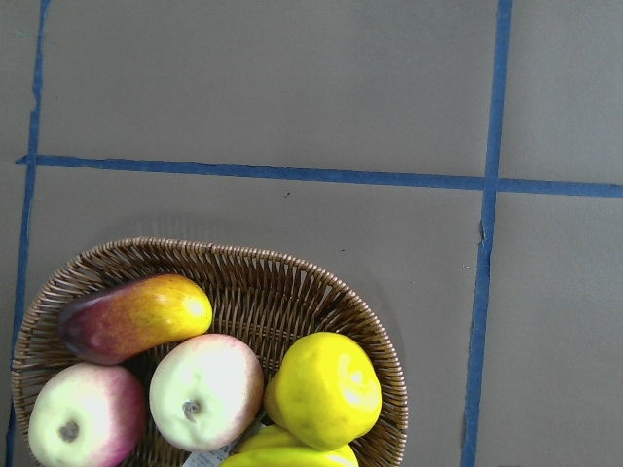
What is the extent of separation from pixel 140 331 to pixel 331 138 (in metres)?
0.21

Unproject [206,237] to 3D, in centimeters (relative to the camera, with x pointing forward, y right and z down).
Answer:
(38.2, -9.0, 0.5)

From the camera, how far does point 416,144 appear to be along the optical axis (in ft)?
1.16

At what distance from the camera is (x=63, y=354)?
38.0 centimetres

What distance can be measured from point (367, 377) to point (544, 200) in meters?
0.19

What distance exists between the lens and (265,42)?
376 mm

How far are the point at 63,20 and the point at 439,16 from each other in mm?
331

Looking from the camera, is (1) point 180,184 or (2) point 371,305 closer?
(2) point 371,305

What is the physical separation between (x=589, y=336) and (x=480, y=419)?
0.10 metres

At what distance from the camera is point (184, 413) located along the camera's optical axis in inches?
11.81

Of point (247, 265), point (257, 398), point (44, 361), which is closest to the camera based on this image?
point (257, 398)

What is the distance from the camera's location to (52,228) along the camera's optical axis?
1.333 feet

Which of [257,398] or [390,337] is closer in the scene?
[257,398]

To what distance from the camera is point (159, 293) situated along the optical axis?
328 mm

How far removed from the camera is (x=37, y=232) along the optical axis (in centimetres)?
40.9

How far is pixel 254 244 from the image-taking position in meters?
0.38

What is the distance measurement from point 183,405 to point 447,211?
0.24 m

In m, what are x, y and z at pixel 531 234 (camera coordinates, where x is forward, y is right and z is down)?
(0.341, 0.165, 0.002)

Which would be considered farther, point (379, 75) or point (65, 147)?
point (65, 147)

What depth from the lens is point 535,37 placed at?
13.42 inches

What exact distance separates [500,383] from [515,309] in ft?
0.19

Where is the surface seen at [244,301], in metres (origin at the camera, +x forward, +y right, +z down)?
(0.373, -0.056, 0.057)

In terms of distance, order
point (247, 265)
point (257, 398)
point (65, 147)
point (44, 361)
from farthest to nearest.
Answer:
1. point (65, 147)
2. point (44, 361)
3. point (247, 265)
4. point (257, 398)
